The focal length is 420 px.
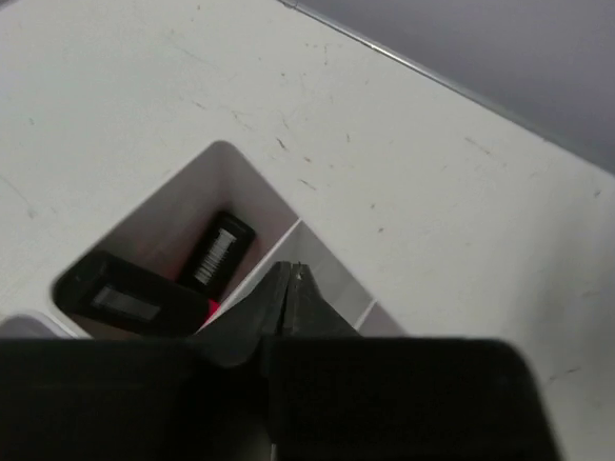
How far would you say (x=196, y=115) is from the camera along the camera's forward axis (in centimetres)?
35.1

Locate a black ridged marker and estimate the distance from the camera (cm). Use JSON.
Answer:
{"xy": [217, 252], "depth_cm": 22.3}

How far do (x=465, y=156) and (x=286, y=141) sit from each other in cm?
16.6

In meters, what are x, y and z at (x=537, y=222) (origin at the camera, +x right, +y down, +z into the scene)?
(0.201, -0.007, 0.359)

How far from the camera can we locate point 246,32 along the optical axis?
407 mm

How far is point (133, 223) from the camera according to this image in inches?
6.30

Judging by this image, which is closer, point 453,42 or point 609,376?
point 609,376

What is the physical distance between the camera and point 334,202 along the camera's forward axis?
13.13 inches

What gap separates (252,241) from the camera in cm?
22.6

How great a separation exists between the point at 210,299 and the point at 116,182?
0.470ft

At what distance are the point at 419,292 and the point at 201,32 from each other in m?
0.32

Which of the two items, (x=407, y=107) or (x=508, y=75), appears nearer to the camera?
(x=407, y=107)

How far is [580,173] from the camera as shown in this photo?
39.7 cm

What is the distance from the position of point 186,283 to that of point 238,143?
155 millimetres

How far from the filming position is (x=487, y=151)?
1.273ft

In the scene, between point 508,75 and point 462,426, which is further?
point 508,75

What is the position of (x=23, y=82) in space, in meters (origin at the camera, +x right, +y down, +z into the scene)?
(-0.235, -0.123, 0.336)

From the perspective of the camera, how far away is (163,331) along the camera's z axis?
18.3cm
